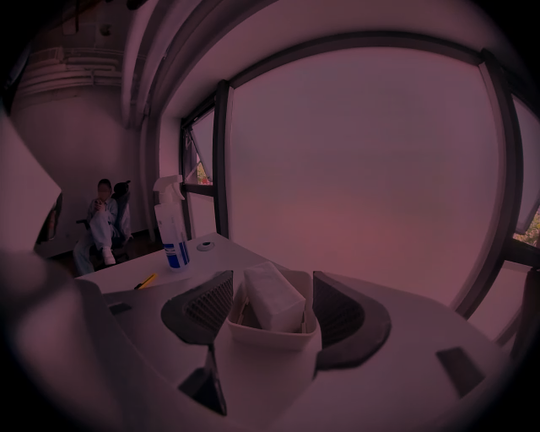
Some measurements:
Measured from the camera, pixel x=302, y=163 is 589mm away.
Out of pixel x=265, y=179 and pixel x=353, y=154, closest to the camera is pixel x=353, y=154.
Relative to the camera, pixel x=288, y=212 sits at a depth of 690mm.
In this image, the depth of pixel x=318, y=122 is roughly 495mm.
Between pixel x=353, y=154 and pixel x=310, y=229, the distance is 400mm.
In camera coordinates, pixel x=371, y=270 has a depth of 470mm.
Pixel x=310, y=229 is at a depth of 633mm.
